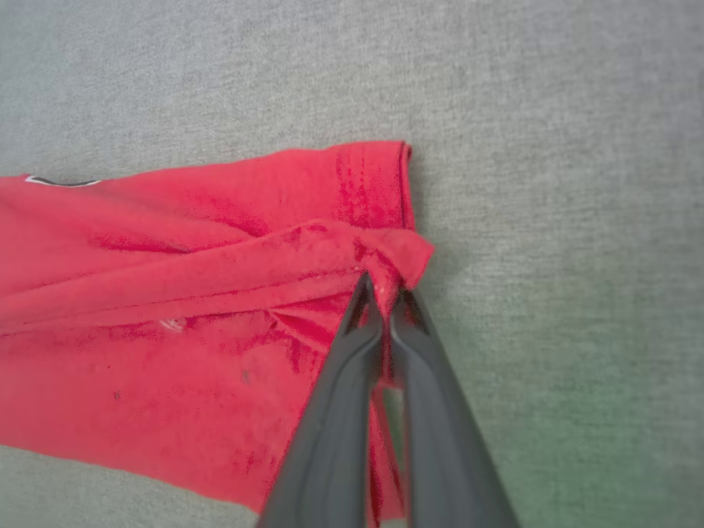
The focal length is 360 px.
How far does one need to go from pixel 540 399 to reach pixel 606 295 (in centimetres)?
3.4

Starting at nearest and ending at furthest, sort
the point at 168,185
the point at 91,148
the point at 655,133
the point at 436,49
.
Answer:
the point at 655,133
the point at 436,49
the point at 168,185
the point at 91,148

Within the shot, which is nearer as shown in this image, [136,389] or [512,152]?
[512,152]

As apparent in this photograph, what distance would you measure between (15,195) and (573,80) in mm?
263

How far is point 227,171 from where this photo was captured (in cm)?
14.1

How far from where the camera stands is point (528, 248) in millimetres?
101

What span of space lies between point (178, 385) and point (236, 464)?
0.129ft

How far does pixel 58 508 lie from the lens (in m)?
0.186

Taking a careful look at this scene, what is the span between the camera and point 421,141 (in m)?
0.118

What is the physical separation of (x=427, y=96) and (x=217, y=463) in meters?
0.154

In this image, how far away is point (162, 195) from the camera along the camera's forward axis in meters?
0.155

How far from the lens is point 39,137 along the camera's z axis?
0.215 m

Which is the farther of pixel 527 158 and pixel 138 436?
pixel 138 436

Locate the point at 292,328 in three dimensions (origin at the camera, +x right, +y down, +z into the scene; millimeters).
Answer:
(-20, 22, 124)

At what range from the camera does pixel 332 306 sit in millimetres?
120

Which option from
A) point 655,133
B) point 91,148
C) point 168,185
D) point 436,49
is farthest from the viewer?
point 91,148

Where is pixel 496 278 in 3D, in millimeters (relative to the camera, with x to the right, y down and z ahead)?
(43, 4, 104)

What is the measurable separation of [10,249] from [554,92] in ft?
0.870

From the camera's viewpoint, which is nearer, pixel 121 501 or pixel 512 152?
pixel 512 152

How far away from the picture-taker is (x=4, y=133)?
236 millimetres

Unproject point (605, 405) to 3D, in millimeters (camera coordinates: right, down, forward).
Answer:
(69, 39, 91)

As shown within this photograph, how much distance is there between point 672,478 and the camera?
83mm

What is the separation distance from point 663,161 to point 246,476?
0.169 m
